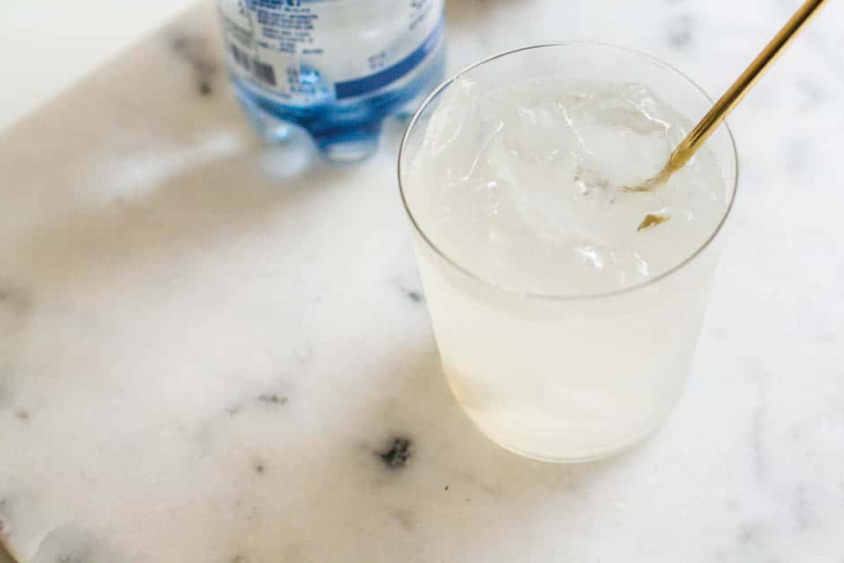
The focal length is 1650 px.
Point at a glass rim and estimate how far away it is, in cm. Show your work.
Pixel: (538, 294)
Opposite edges: (396, 159), (733, 201)
Size in pixels = √((733 - 396)² + (201 - 159)²) = 340 px
Actual size ≈ 8.2 cm
Distance from the camera = focal length × actual size / size in pixels = 1650 × 8.2 / 340 = 39.8 cm
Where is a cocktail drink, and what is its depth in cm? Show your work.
Pixel: (566, 242)
Opposite edges: (560, 44), (570, 461)
Size in pixels = √((570 - 560)² + (461 - 44)²) = 417 px
Actual size ≈ 10.8 cm
Distance from the camera = focal length × actual size / size in pixels = 1650 × 10.8 / 417 = 42.7 cm
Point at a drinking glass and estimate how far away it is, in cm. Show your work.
Pixel: (567, 334)
Opposite edges: (561, 460), (577, 43)
Size in pixels = √((577 - 561)² + (460 - 43)²) = 417 px
Actual size ≈ 10.9 cm
Distance from the camera = focal length × actual size / size in pixels = 1650 × 10.9 / 417 = 43.1 cm
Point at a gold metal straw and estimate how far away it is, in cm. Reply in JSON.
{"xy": [774, 47], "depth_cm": 39.6}
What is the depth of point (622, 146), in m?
0.436
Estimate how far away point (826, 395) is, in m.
0.477
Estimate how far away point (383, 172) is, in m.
0.540
